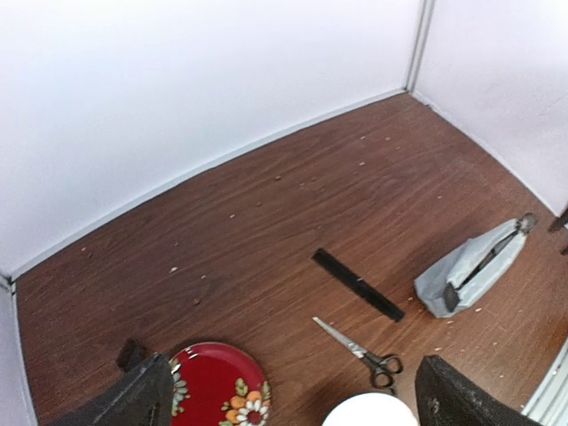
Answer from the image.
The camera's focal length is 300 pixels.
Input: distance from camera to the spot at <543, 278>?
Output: The camera is 42.9 centimetres from the spot at <543, 278>.
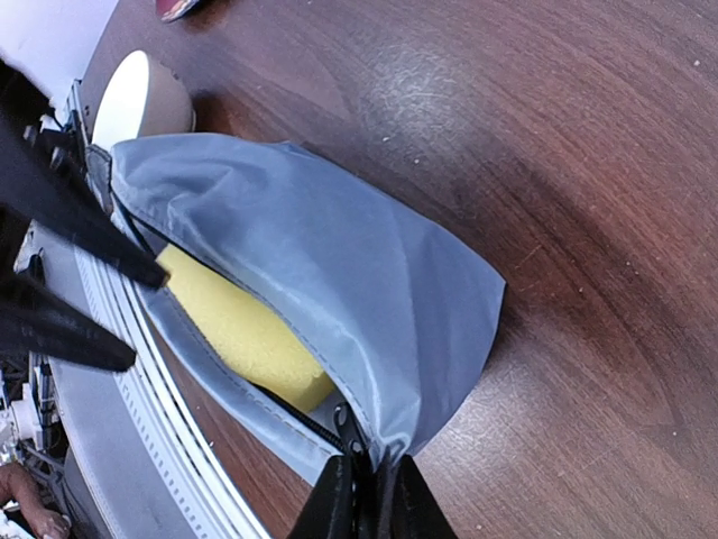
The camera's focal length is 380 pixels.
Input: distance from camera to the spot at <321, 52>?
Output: The camera is 21.4 centimetres from the spot at <321, 52>.
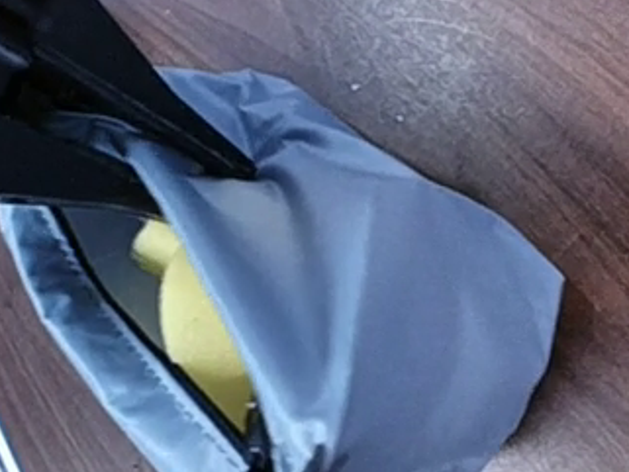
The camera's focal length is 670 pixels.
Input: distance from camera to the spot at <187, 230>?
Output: The camera is 12.8 centimetres from the spot at <187, 230>.
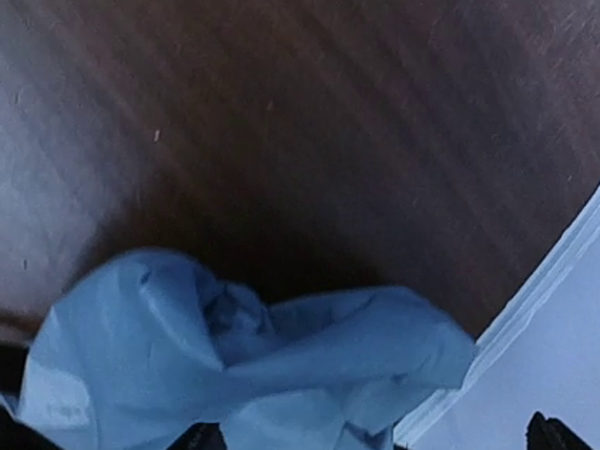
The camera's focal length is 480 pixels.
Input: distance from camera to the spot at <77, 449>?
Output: The camera is 15.2 centimetres from the spot at <77, 449>.
